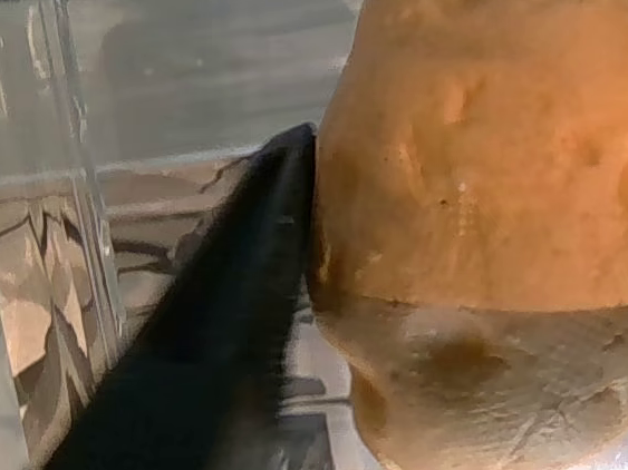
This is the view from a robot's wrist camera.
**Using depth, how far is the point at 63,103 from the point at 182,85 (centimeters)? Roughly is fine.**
roughly 4cm

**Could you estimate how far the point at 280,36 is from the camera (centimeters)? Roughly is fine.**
I'd estimate 22cm.

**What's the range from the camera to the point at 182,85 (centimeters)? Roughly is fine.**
It's 24cm away.

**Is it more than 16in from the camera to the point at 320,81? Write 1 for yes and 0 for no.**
0

